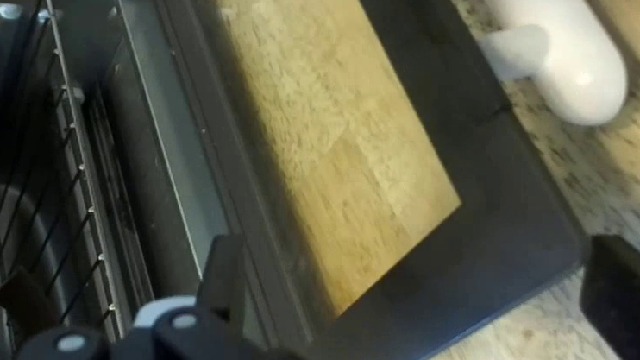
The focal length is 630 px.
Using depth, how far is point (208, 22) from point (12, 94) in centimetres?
About 15.8 cm, straight-line.
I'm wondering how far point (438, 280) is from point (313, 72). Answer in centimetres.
About 14.9 cm.
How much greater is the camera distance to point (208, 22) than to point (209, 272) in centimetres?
My estimate is 22.6 cm.
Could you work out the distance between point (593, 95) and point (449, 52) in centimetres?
Estimated: 4.0 cm.
